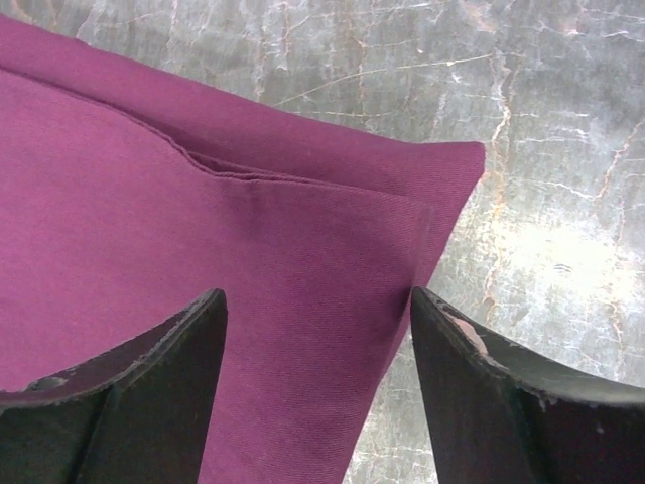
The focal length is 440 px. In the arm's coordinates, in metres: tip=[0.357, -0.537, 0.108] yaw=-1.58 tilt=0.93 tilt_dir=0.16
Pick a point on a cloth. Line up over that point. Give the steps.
Cloth: pixel (106, 191)
Where the gripper would land: (321, 295)
Offset right in the picture ≈ -0.097 m
Offset up in the picture ≈ 0.042 m
Picture right, in the arm's axes = (cos(yaw), sin(yaw)) = (cos(-1.58), sin(-1.58)) = (-0.009, -1.000)
Picture up, in the arm's axes = (-sin(yaw), cos(yaw)) = (1.000, -0.009)
Move = offset right · picture right + offset up · picture up = -0.097 · (-0.009, -1.000) + 0.042 · (1.000, -0.009) = (0.043, 0.097) m
Target = tip + move = (0.357, -0.537) + (0.043, 0.097) = (0.400, -0.440) m
Distance to move = √(0.043² + 0.097²) = 0.106 m
Lined up before moving (within 0.02 m)? 0.106 ≥ 0.02, so no
